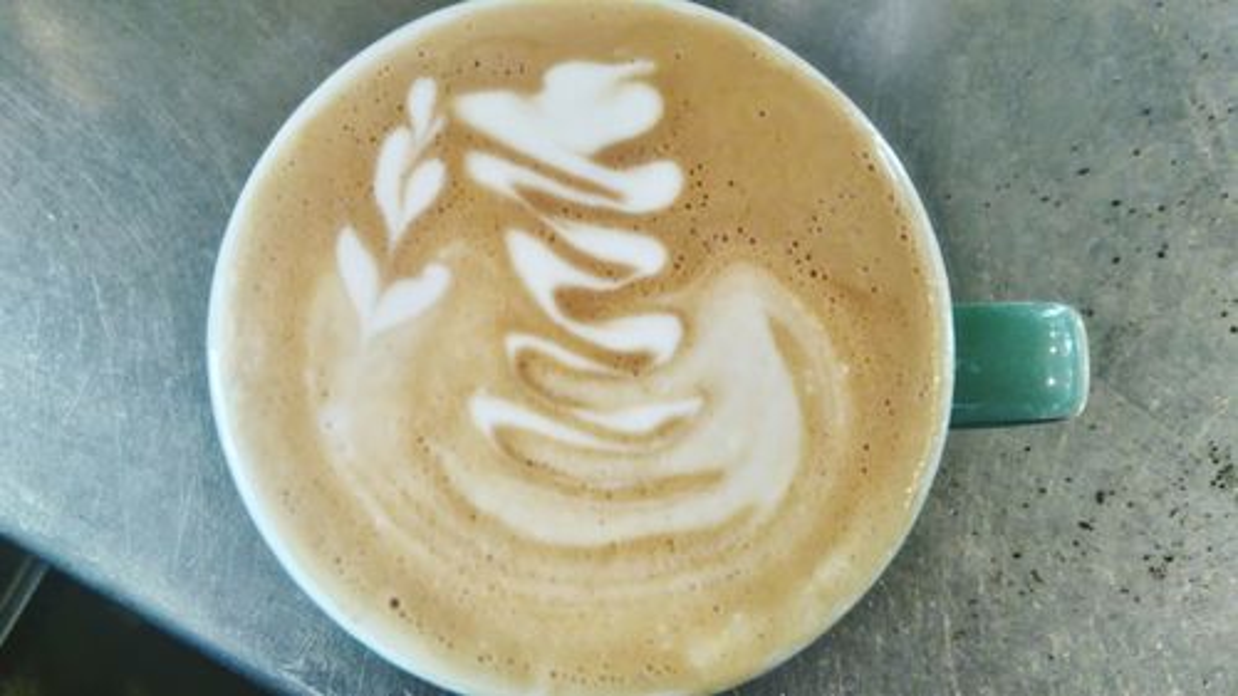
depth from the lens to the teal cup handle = 303 mm
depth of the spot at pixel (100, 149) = 336 mm
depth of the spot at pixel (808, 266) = 297 mm
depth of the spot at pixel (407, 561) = 290 mm
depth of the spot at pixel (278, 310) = 290 mm
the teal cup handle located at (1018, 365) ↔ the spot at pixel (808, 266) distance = 34 mm
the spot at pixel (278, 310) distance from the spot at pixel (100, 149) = 63 mm
